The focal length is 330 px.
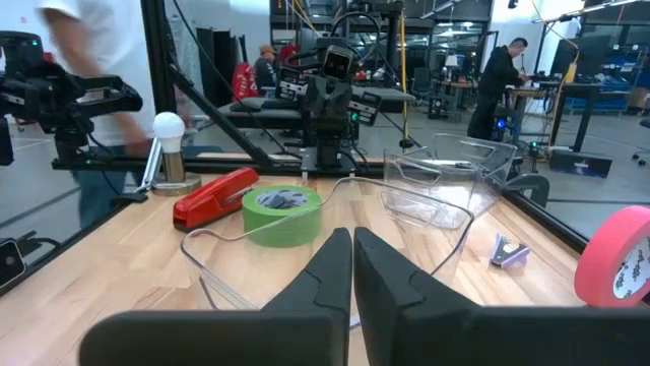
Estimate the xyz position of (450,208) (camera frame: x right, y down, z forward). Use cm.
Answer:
(22.1, 4.1, 56.5)

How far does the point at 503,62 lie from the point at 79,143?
4.453 m

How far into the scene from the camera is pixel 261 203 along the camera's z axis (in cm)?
49.7

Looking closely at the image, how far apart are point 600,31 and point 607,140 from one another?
1.660 meters

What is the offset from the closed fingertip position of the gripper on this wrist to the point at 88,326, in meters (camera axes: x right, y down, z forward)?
(-0.238, 0.120, 0.210)

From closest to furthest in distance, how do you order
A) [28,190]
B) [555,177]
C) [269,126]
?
[269,126] < [28,190] < [555,177]

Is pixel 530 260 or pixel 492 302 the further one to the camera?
pixel 530 260

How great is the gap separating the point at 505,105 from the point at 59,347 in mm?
5284

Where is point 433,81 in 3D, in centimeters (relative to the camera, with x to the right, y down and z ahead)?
(182.3, -169.0, 537.5)

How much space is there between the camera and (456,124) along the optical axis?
531.2 centimetres

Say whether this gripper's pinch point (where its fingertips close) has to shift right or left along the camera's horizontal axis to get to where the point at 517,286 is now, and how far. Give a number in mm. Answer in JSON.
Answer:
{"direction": "right", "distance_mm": 229}

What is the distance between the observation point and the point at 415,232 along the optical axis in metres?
0.525

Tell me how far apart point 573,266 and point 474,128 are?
4436 millimetres

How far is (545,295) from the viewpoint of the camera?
1.260ft

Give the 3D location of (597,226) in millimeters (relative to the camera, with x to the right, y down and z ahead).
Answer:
(2103, 311, 2486)

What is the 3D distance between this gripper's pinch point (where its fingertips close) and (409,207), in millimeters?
499

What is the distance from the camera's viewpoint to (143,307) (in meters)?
0.347

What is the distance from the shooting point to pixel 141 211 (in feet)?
1.859

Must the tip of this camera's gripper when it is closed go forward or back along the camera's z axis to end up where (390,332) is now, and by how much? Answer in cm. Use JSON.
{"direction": "back", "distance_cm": 4.1}

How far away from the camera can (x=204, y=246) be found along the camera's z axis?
1.528ft

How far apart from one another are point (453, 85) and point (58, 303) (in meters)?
5.778

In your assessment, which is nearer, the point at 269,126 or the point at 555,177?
the point at 269,126

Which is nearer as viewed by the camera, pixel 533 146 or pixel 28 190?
pixel 28 190

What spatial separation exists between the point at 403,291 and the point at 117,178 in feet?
3.117

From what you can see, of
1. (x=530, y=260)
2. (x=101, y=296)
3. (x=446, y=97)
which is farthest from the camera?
(x=446, y=97)

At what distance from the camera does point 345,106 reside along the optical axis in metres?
0.571

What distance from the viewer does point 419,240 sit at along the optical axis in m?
0.504
